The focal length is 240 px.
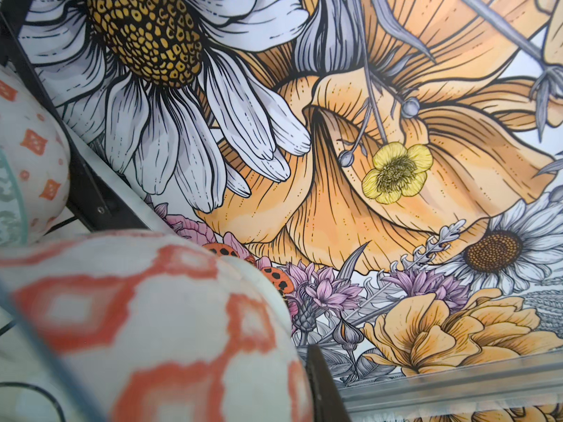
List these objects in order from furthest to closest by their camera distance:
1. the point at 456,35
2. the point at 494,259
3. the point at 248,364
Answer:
the point at 494,259, the point at 456,35, the point at 248,364

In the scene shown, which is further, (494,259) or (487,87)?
(494,259)

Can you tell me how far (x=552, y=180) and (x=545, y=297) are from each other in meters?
0.149

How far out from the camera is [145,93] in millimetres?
237

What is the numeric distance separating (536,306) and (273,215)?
0.335 m

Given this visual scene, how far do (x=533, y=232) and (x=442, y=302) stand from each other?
0.395 ft

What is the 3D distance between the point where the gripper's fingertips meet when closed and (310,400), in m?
0.026

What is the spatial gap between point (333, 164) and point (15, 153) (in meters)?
0.210

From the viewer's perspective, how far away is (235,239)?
304 mm

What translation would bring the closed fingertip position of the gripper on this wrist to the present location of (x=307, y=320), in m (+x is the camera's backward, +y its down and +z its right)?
(-0.264, 0.103, 0.038)

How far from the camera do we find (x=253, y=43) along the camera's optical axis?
0.661 feet

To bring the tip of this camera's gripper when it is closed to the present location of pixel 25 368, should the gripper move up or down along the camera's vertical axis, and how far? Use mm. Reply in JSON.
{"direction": "down", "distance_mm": 32}

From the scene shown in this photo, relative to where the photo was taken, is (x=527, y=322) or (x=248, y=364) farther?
(x=527, y=322)

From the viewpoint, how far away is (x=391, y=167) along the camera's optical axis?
0.743 ft

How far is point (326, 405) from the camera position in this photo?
6.0 cm

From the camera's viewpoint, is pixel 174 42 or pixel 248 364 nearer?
pixel 248 364

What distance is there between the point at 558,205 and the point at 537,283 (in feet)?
0.320

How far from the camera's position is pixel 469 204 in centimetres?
22.9

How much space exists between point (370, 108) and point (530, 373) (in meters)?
0.402

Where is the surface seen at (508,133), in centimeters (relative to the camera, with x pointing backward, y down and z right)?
(-19.6, -6.2, 19.3)

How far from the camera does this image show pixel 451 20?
0.172 m

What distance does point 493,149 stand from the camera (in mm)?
204

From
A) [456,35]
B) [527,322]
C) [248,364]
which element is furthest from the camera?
[527,322]

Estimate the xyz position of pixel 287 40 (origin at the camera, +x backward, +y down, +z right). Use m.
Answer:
(-0.196, -0.127, 0.005)

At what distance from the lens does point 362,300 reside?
31.5 cm

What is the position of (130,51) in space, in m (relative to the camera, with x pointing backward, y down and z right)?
(-0.222, -0.132, -0.134)

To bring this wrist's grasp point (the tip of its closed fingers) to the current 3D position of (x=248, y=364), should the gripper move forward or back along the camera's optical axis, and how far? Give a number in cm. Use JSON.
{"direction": "back", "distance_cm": 3.0}
